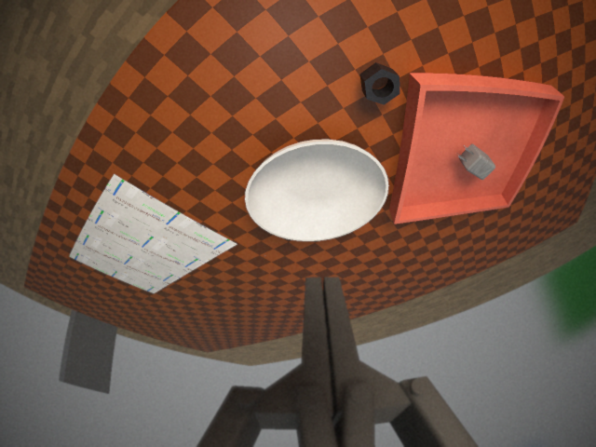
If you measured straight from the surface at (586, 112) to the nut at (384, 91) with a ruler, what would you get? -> 13.7 in
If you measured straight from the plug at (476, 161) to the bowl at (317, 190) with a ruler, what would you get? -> 7.8 in
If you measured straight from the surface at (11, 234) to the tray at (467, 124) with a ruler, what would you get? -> 112.0 in
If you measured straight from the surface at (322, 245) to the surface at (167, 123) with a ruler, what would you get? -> 11.5 in
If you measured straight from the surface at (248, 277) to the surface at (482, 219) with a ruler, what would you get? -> 17.6 in
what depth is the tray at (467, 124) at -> 10.4 in
